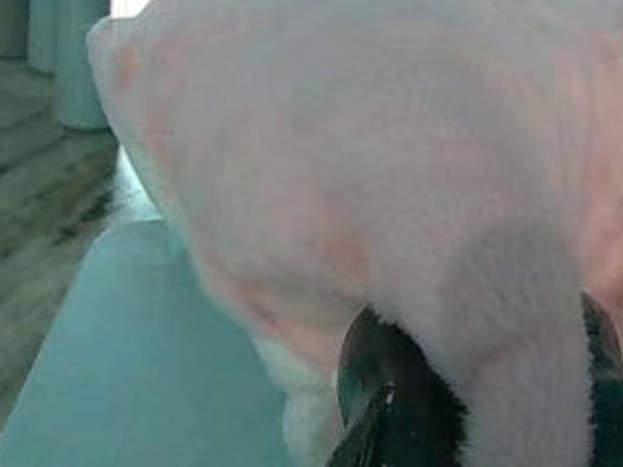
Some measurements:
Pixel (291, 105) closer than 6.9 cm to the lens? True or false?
False.
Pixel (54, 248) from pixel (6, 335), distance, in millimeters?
About 145 mm.
